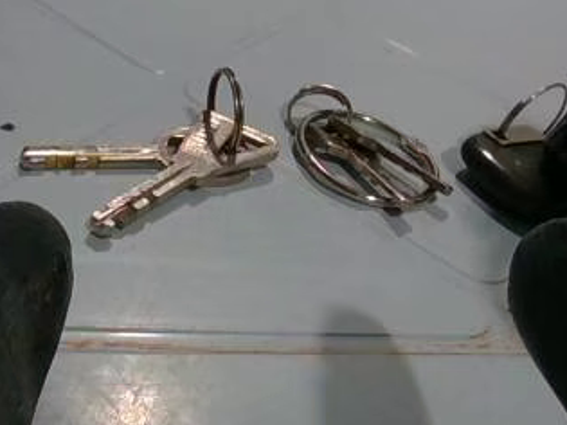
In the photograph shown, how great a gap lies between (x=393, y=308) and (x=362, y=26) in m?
0.17

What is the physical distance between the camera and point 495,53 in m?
0.30

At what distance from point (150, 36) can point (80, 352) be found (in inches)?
5.43

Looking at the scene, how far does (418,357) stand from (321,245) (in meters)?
0.04

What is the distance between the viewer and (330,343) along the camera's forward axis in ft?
0.47

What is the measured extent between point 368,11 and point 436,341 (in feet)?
0.63

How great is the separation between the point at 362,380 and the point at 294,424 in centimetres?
1.8

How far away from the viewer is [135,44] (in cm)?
22.8

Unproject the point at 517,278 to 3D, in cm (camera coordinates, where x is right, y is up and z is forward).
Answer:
(3.3, -0.9, 10.6)

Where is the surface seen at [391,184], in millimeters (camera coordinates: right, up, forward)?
(29, 8, 194)

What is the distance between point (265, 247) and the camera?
0.531 ft

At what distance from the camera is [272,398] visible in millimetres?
128

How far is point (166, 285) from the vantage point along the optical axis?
0.14 metres

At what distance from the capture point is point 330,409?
12.9cm

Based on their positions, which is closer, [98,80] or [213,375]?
[213,375]

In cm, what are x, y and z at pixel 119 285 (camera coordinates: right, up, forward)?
(-3.1, -1.4, 14.0)

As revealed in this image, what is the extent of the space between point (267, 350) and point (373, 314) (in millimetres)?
28

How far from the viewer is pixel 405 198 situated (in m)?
0.19

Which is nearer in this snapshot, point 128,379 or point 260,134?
point 128,379

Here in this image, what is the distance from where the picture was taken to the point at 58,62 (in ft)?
0.68
